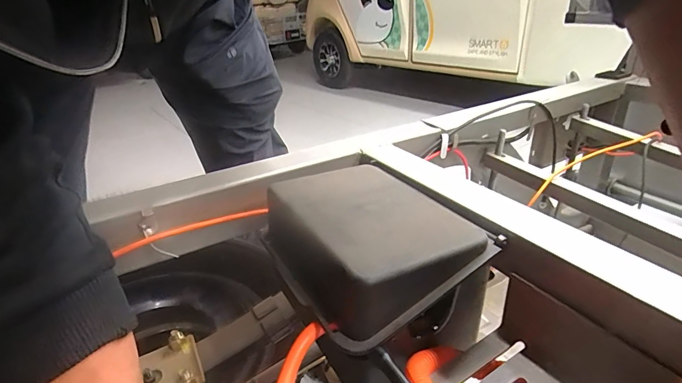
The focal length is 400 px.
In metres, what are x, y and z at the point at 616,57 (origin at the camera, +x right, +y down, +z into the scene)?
(1.071, -0.522, 1.554)

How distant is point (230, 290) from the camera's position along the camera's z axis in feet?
1.96

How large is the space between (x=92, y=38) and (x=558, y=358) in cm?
44.0

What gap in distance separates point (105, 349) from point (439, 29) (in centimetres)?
268.4

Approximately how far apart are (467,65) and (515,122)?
1.99 metres

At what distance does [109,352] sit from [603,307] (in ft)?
1.04

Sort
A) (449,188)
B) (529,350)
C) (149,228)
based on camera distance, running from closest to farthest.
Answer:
1. (529,350)
2. (149,228)
3. (449,188)

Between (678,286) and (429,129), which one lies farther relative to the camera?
(429,129)

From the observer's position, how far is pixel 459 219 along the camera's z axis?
31.4 cm

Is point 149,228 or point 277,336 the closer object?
point 149,228

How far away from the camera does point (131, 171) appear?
0.67 metres

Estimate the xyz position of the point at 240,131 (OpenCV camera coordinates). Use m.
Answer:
(-0.162, -0.097, 0.644)

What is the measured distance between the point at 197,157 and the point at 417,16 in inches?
93.97

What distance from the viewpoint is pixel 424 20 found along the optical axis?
2.64m

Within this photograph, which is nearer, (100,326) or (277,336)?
(100,326)

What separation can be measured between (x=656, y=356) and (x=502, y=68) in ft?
7.55

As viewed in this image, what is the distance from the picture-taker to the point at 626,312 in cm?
22.9

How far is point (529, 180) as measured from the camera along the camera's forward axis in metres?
0.50

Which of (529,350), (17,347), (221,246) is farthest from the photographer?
(221,246)

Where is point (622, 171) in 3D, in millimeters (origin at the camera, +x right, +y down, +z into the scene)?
(537, -39, 764)

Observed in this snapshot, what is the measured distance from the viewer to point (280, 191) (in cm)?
34.2

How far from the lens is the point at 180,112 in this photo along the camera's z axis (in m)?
0.69

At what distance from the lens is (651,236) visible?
0.39 meters
